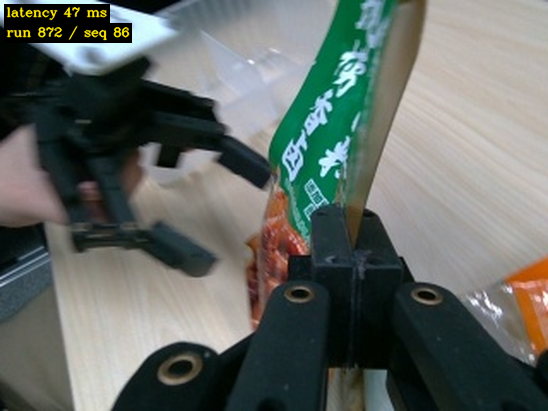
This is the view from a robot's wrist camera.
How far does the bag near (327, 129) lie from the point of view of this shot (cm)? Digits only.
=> 13.5
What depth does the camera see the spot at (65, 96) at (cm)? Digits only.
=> 20.0
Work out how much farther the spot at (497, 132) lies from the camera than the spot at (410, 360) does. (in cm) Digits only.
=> 24.0
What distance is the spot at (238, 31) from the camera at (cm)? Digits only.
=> 44.0
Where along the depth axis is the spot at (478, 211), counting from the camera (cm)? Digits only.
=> 26.4
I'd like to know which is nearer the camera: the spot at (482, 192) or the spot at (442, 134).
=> spot at (482, 192)
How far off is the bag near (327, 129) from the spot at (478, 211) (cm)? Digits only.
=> 18.7
